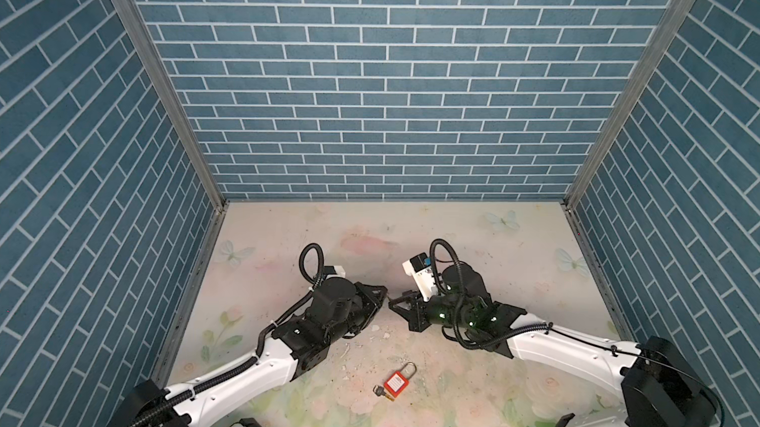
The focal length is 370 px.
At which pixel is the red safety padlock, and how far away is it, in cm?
(395, 385), 83.8 cm
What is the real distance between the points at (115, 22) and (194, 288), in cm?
67.1
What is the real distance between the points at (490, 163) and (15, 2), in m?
1.087
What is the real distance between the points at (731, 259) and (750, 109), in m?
0.274
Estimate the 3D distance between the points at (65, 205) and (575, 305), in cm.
116.9
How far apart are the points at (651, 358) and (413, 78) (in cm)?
77.2
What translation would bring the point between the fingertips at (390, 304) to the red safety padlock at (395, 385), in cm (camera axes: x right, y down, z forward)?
1.2, 18.9, 2.9
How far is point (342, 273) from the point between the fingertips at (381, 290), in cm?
9.8
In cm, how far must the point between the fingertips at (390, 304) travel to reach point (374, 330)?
16.6
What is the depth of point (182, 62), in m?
0.910
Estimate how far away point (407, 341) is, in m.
0.926
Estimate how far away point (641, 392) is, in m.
0.428
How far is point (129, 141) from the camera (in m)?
0.835
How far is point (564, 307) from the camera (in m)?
0.993
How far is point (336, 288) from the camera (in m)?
0.630
